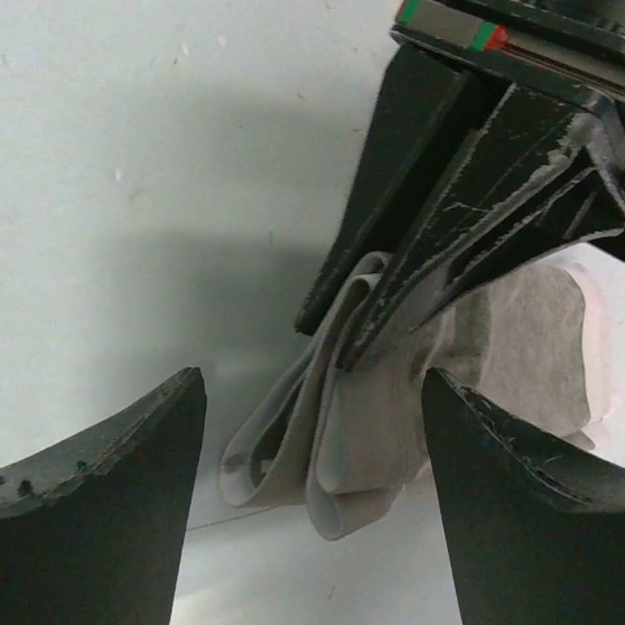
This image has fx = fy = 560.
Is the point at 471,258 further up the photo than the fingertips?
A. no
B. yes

B. yes

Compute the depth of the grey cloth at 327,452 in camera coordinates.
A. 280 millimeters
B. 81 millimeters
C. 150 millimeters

C. 150 millimeters

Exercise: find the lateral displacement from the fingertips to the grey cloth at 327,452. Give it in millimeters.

4 millimeters to the right

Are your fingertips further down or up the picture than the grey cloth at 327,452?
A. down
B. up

B. up

